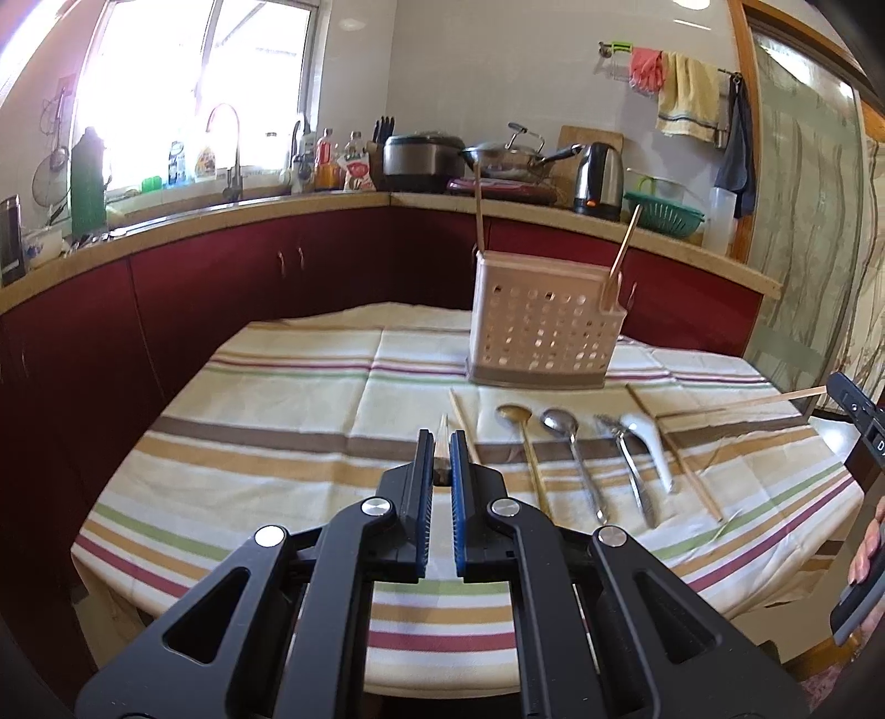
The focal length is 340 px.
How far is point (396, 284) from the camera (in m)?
1.10
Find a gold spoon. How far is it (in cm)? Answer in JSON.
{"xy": [518, 415], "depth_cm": 33.9}
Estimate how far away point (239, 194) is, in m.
0.92
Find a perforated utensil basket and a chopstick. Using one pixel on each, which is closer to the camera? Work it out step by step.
Perforated utensil basket: pixel (542, 331), depth ≈ 36.7 cm
Chopstick: pixel (690, 473), depth ≈ 26.9 cm
Comparison: 26.9 < 36.7
Closer: chopstick
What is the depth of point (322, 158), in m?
1.11
